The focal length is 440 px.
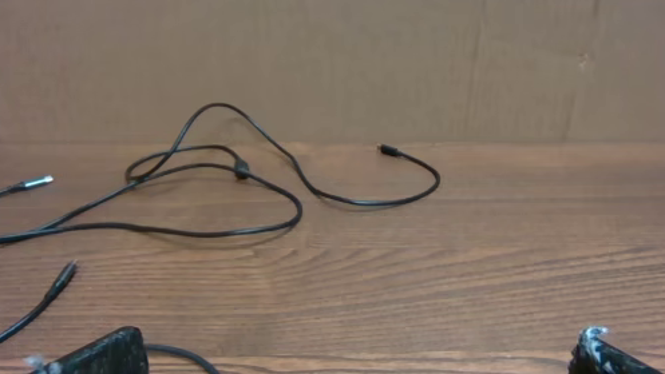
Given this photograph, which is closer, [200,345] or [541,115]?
[200,345]

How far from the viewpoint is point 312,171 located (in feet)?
1.782

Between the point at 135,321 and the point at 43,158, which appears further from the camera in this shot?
the point at 43,158

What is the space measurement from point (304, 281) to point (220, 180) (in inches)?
8.47

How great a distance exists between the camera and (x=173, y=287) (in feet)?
1.195

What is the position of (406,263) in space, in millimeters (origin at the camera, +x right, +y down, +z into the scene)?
(65, 68, 379)

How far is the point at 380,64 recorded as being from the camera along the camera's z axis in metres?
0.575

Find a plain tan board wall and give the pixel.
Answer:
(471, 40)

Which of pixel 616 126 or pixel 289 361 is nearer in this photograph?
pixel 289 361

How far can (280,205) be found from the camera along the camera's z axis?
18.76 inches

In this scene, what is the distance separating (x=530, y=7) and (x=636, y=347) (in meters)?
0.424

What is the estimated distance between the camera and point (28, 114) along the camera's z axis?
0.633 meters

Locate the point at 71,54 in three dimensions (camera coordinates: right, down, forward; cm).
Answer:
(-33.8, -17.3, 59.2)

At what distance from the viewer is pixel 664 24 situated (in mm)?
534

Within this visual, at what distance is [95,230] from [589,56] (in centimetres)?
62.6

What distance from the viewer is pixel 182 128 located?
0.623 metres

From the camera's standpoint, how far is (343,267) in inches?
14.86

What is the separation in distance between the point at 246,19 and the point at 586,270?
1.566 feet
